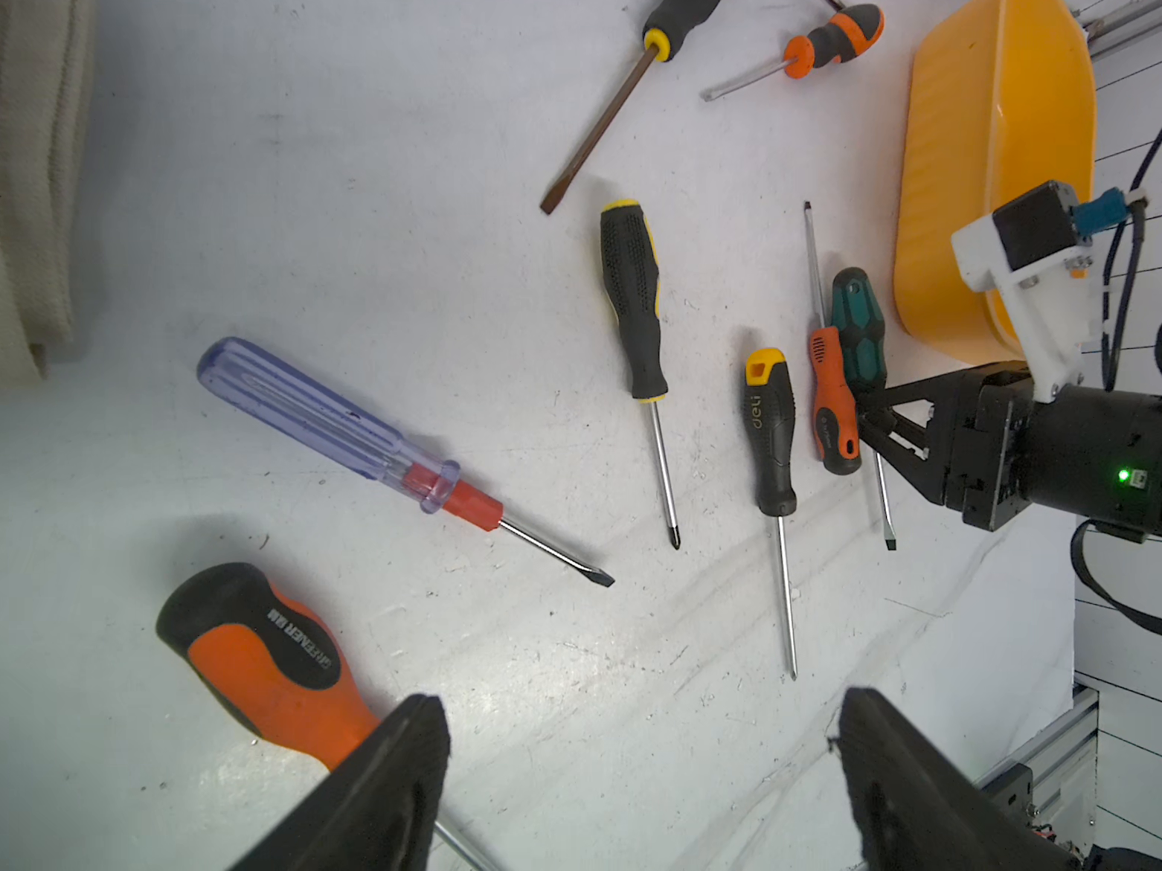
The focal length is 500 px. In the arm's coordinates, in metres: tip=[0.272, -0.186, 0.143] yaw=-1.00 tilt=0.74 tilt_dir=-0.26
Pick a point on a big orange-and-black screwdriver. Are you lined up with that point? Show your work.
Big orange-and-black screwdriver: at (259, 657)
Going straight down, the gripper lands at: (447, 562)
Offset right in the picture ~ -0.060 m
Offset up in the picture ~ -0.012 m
Picture right, in the arm's axes = (cos(yaw), sin(yaw)) = (cos(-1.00), sin(-1.00)) = (0.540, -0.841)
Picture up, in the arm's axes = (-sin(yaw), cos(yaw)) = (0.841, 0.540)
Move = offset right * picture right + offset up * picture up = -0.060 * (0.540, -0.841) + (-0.012) * (0.841, 0.540) = (-0.042, 0.044) m
Target = tip + move = (0.272, -0.186) + (-0.042, 0.044) = (0.230, -0.142) m
Length of the move = sqrt((-0.042)**2 + 0.044**2) = 0.061 m
Lined up (within 0.02 m)? 0.061 >= 0.02, so no
